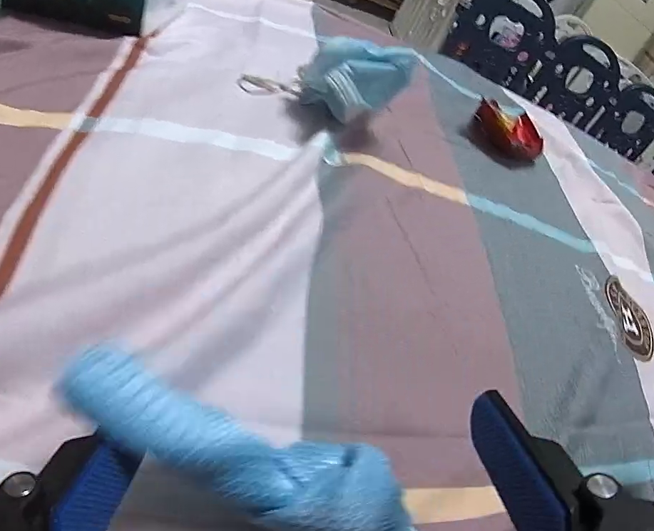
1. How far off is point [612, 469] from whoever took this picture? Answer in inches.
about 8.2 in
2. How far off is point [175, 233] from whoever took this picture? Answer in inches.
about 7.5 in
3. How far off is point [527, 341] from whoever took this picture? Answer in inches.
about 9.6 in
